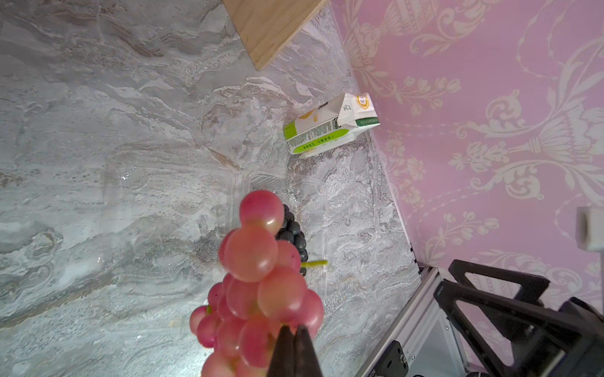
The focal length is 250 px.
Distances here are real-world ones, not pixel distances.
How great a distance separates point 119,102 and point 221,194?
14.5cm

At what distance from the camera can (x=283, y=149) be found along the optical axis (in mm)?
396

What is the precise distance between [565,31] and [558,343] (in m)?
0.408

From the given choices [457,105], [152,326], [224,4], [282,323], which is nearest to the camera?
[282,323]

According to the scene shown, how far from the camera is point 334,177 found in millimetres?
456

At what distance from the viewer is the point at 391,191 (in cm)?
56.2

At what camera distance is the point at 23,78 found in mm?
229

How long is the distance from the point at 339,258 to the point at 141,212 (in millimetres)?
308

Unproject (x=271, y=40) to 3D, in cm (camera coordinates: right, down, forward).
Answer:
(-4.1, -18.3, 33.6)

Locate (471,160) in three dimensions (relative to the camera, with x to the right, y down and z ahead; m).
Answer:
(0.323, -0.050, 0.493)

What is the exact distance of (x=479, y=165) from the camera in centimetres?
48.6

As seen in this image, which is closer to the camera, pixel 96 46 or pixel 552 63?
pixel 96 46

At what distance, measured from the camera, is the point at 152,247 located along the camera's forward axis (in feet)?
0.899

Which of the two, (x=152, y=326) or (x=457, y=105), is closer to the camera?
(x=152, y=326)

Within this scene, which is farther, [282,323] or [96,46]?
[96,46]

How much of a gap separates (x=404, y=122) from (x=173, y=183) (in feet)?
1.555

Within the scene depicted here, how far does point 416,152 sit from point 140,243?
0.534 metres

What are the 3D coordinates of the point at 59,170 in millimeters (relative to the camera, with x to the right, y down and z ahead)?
(-235, -16, 236)

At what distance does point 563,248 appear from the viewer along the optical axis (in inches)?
17.50

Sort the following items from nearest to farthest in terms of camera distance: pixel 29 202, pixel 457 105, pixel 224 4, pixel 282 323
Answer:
pixel 282 323
pixel 29 202
pixel 224 4
pixel 457 105

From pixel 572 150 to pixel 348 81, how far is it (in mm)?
367

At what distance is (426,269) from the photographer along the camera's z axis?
63.9cm

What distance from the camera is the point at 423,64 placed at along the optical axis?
0.491 meters
